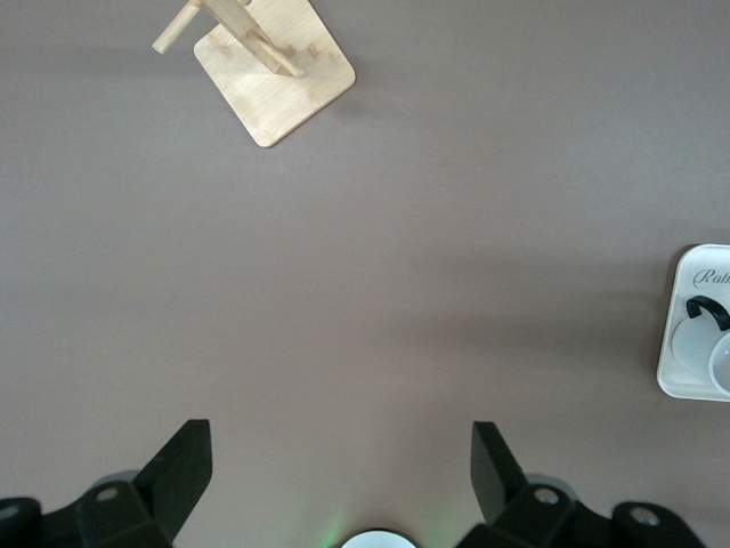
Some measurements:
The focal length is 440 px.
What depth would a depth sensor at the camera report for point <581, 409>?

about 64.8 centimeters

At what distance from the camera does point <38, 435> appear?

about 70.9 centimeters

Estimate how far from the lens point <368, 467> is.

about 68.5 centimeters

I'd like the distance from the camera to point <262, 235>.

about 63.0 centimeters

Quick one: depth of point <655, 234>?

about 59.8 centimeters

